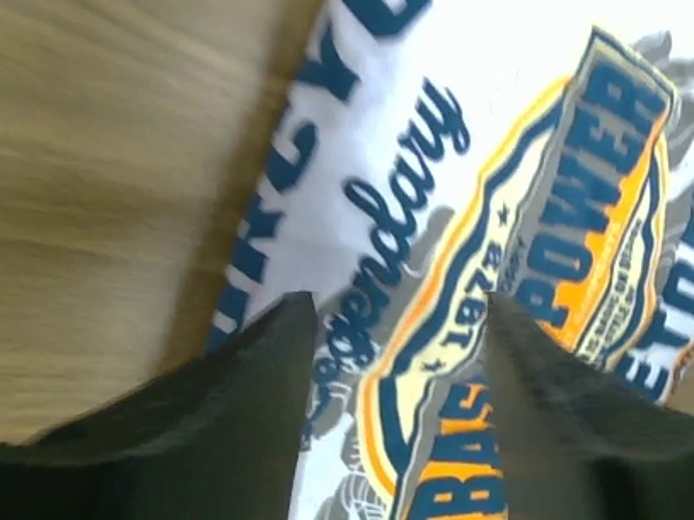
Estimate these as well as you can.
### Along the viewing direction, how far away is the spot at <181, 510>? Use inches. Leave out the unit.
2.9

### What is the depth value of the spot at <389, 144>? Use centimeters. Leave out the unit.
17.7

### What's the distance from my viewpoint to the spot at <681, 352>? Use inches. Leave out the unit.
10.5

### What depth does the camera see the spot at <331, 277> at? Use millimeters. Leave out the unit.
184

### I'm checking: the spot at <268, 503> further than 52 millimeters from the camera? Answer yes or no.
yes

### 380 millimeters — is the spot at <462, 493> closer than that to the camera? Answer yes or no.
yes

